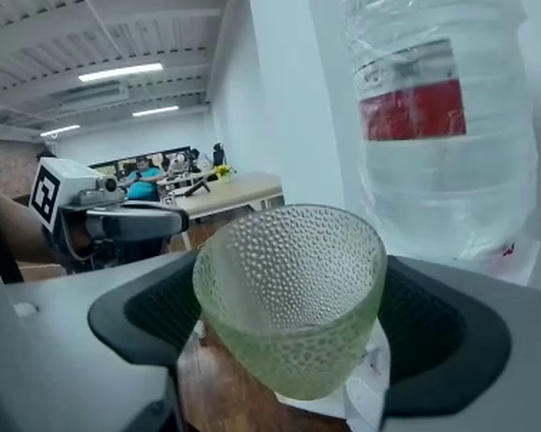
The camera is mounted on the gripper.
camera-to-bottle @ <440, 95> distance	160 millimeters.
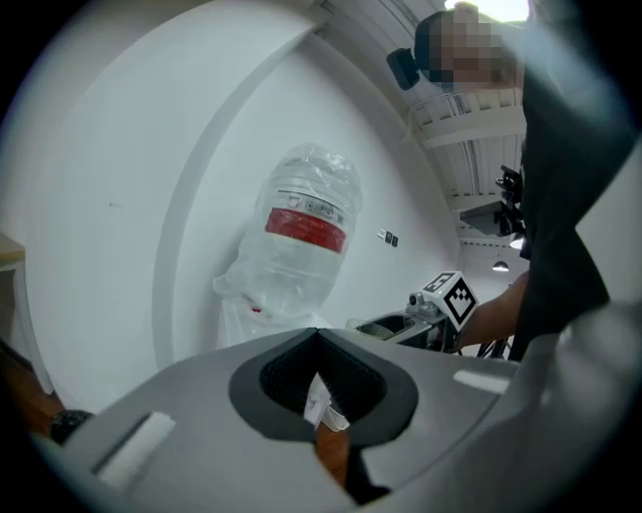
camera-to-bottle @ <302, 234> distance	312 millimeters.
